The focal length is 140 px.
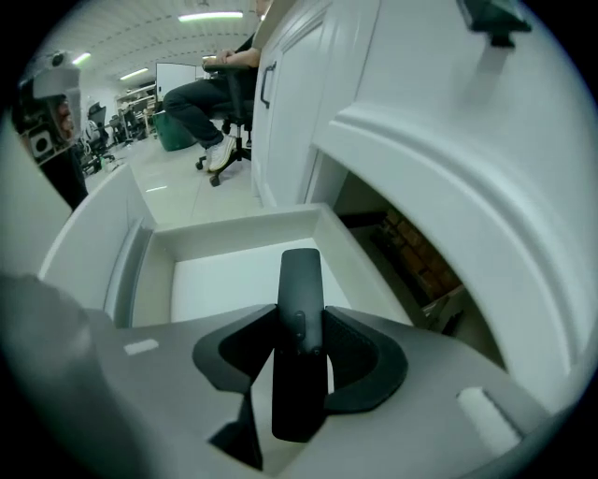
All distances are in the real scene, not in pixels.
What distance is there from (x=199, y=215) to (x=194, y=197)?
0.20 meters

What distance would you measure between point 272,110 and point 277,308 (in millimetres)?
404

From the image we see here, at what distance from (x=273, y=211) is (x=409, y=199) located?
14.3 centimetres

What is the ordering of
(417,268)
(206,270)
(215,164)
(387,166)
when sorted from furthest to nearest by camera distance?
1. (215,164)
2. (417,268)
3. (206,270)
4. (387,166)

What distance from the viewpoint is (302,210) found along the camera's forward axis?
0.19 meters

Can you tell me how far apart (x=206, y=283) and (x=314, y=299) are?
0.13 metres

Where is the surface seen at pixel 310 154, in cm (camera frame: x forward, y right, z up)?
(16.4, 1.5, 10.2)

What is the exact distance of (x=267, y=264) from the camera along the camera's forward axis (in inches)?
7.37

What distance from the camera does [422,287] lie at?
0.41 metres

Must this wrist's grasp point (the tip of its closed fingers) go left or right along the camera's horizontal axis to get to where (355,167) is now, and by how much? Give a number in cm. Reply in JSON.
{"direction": "right", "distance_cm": 5.0}

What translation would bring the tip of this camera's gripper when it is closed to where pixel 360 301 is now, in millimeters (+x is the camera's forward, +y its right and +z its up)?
(44, 80, -26)

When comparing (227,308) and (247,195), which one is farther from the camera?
(247,195)

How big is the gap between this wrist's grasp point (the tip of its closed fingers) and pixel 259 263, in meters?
0.09

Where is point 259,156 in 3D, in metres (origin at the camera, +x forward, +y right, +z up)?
(0.491, -0.154, 0.305)

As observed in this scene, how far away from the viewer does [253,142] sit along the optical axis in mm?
589

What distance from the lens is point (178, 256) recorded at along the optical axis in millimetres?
151

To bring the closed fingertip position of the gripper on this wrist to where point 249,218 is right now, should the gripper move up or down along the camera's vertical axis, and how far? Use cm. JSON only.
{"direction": "up", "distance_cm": 7.3}

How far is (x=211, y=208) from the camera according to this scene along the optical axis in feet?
2.27

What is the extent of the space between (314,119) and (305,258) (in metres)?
0.15

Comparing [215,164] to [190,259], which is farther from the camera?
[215,164]

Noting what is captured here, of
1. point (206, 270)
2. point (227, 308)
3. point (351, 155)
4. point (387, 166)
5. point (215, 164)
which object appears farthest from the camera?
point (215, 164)

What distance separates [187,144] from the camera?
1413mm

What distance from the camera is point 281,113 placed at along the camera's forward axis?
225mm

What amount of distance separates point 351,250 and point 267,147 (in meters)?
0.36

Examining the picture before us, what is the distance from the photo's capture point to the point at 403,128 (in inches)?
2.25

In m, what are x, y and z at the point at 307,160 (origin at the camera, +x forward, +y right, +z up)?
(0.171, 0.011, 0.098)
